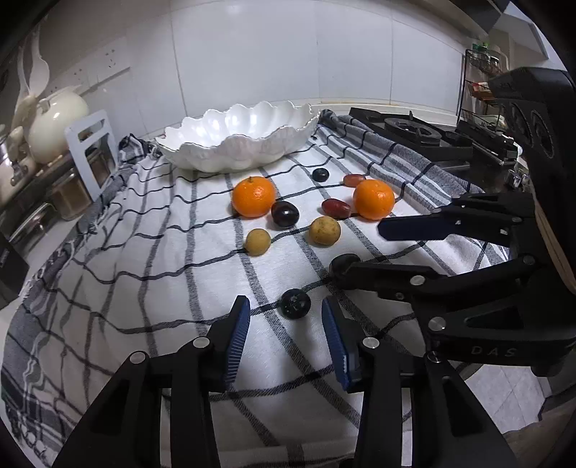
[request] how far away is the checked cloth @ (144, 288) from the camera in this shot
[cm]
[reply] Around 17.5 centimeters.
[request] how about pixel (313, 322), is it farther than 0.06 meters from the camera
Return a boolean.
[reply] True
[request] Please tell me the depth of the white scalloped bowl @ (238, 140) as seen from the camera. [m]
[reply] Around 0.240 meters.
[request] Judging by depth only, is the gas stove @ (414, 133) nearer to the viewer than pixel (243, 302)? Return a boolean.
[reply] False
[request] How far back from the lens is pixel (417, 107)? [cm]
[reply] Around 58.2 centimeters.
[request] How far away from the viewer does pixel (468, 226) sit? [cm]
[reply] Around 11.1 centimeters.
